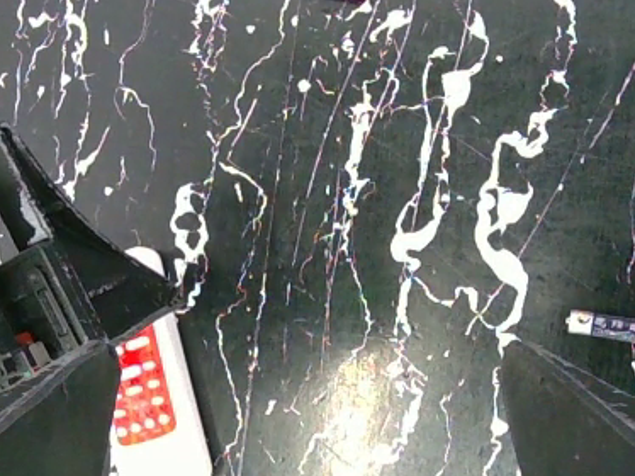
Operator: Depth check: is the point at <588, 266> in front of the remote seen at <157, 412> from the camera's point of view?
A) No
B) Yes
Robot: B
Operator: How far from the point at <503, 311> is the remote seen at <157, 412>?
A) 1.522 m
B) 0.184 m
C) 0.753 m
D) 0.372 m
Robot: B
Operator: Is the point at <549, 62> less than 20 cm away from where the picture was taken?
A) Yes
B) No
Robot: B
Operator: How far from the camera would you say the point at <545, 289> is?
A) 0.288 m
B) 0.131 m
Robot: A
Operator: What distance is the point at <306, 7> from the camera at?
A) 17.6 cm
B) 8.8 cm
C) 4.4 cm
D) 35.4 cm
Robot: D
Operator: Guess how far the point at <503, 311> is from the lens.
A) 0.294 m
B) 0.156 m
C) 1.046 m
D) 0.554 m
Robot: A
